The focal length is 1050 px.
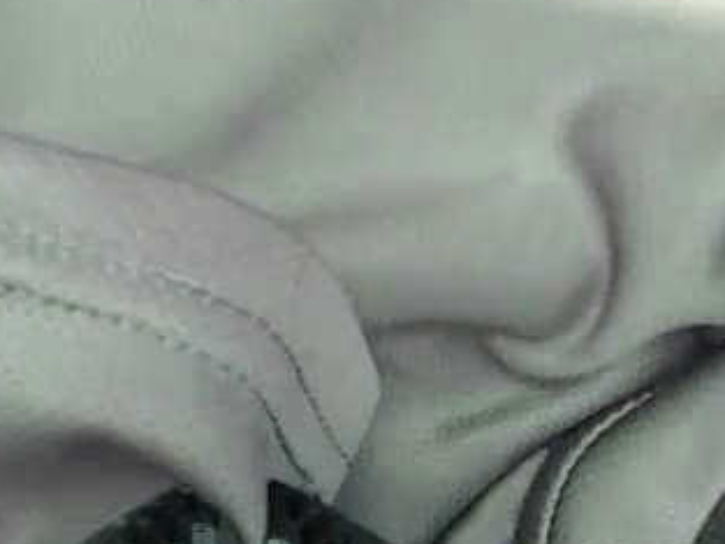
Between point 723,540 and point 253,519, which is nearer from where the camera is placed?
point 253,519

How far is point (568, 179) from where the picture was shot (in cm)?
15.1

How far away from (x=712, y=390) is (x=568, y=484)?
25mm

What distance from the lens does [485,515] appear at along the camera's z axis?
170 millimetres

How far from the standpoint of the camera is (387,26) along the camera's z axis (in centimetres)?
14.4

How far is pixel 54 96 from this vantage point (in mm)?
145

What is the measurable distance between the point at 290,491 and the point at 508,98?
0.200ft

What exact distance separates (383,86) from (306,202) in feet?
0.06

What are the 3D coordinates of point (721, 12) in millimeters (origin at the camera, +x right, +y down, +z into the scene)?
(46, -33, 144)

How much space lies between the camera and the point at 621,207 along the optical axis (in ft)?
0.50

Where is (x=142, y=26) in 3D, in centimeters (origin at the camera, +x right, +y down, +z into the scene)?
(-2.9, -3.3, 14.1)

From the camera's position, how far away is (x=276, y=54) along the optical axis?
5.62 inches

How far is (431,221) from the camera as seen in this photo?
152 millimetres

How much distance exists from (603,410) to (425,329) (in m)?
0.03

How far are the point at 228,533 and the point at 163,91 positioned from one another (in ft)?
0.20

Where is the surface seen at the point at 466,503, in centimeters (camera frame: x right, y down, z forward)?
(1.7, 3.8, 17.3)

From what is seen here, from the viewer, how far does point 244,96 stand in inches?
5.70

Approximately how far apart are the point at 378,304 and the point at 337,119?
1.10 inches

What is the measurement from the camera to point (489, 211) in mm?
151
